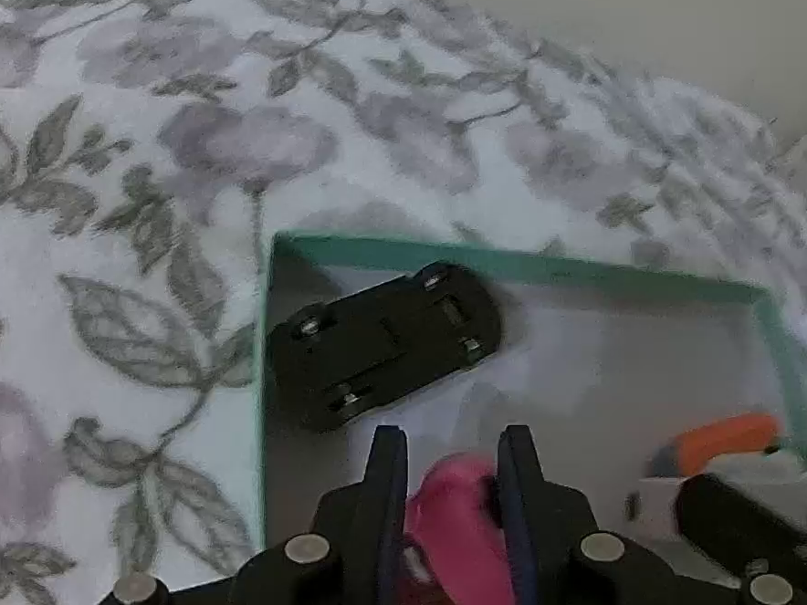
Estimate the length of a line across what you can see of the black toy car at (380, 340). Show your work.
True span ~ 3.3 cm
Edge pixels: (359, 292), (406, 396)
Span in pixels = sqrt((406 - 359)**2 + (396 - 292)**2) = 114 px
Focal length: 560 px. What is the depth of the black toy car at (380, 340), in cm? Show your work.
Distance from the camera = focal length * true span / span in pixels = 560 * 3.3 / 114 = 16.2 cm
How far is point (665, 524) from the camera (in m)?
0.148
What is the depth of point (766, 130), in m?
0.406
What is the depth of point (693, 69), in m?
0.385
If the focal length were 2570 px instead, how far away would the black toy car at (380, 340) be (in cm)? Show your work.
Distance from the camera = focal length * true span / span in pixels = 2570 * 3.3 / 114 = 74.4 cm
